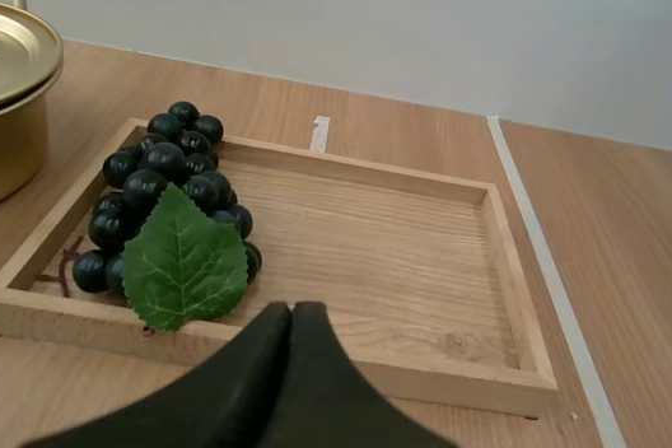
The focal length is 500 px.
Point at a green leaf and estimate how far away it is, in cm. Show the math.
Position in the image: (186, 260)
Edge pixels: (146, 324), (217, 224)
Size in the image = sqrt((217 - 146)^2 + (324 - 224)^2) = 123 px
Physical size: about 5.0 cm
Depth = focal length * physical size / size in the image = 500 * 5.0 / 123 = 20.3 cm
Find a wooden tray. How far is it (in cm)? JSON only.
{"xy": [409, 256], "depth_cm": 30.1}
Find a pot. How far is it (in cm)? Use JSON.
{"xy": [1, 55], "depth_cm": 28.3}
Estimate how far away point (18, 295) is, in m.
0.215
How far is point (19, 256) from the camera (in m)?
0.231
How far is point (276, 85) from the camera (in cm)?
46.5
